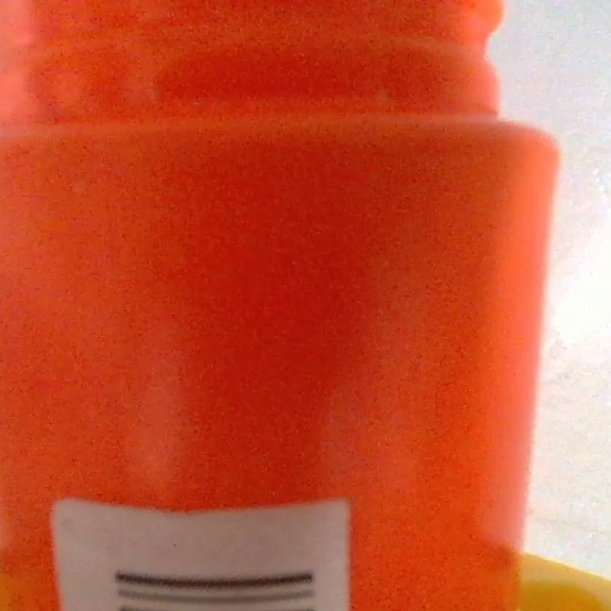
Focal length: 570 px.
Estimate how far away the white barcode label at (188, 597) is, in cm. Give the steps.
Actual span ≈ 2.6 cm
Opposite edges: (60, 597), (348, 597)
Apparent span = 348 − 60 = 288 px
Distance from the camera = focal length × actual span / apparent span = 570 × 2.6 / 288 = 5.1 cm
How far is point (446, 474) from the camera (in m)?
0.05
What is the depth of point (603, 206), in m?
0.10
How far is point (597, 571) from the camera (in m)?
0.14
